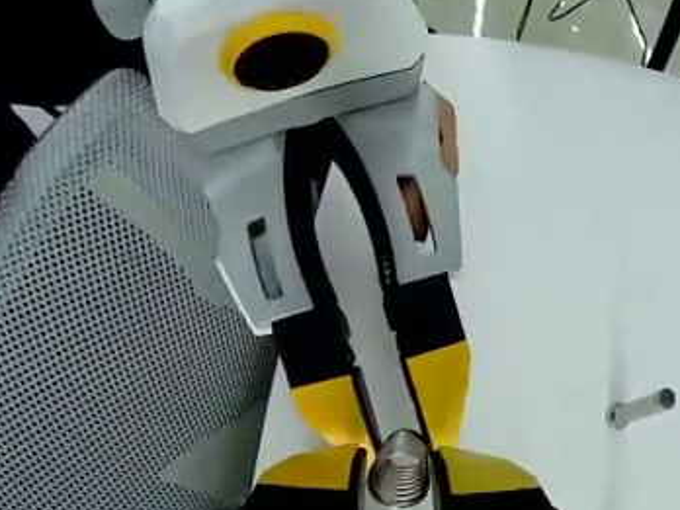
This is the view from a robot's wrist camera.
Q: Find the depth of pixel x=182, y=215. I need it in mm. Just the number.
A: 226
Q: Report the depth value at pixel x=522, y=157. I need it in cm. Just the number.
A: 31.6
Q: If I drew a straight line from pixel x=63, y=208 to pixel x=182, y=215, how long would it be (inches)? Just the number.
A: 2.9
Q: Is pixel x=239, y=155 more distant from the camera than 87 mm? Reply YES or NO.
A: YES
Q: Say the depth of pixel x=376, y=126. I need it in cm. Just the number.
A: 12.7
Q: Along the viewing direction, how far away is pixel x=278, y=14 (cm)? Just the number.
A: 7.5
